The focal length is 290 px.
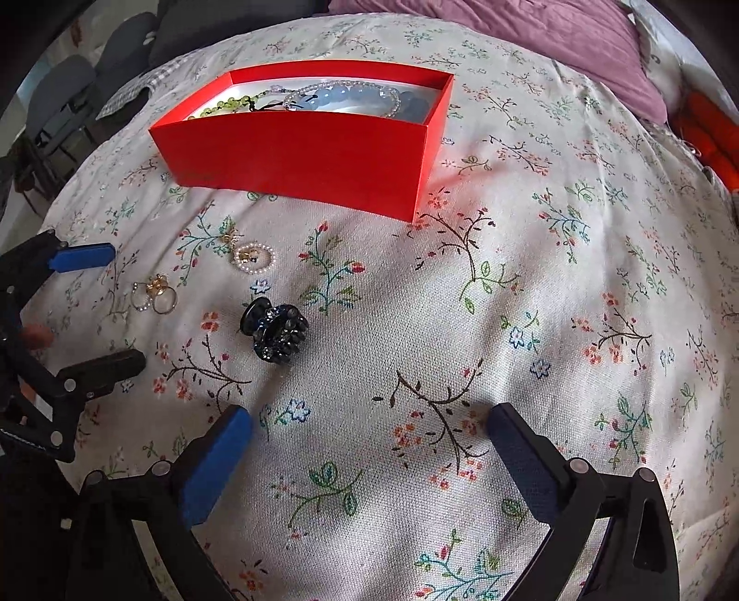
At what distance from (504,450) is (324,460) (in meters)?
0.064

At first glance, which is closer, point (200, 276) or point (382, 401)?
point (382, 401)

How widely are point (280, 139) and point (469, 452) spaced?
0.520 feet

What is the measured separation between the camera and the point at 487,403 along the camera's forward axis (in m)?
0.101

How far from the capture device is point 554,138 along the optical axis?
0.590 ft

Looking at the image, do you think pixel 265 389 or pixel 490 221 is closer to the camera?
pixel 265 389

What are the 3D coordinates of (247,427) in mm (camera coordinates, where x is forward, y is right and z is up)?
(95, -46, -38)

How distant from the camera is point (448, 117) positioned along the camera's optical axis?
187mm

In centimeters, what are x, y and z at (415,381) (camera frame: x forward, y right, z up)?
(10.5, 1.7, -2.1)

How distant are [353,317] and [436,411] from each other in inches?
1.96

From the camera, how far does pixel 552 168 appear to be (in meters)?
0.160

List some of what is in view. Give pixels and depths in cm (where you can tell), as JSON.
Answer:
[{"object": "pearl-ring earring", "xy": [251, 257]}, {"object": "orange cushion", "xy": [703, 137]}, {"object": "purple pillow", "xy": [530, 41]}, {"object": "red box", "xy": [300, 156], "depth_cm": 11.9}]

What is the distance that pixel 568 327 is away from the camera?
0.113 metres

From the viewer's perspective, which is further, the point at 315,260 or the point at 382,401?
the point at 315,260

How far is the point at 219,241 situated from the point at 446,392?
0.460ft

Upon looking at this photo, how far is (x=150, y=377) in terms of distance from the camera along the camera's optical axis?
10.7 centimetres

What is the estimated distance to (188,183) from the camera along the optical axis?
0.156 m

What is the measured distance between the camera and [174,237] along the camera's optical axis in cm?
14.0
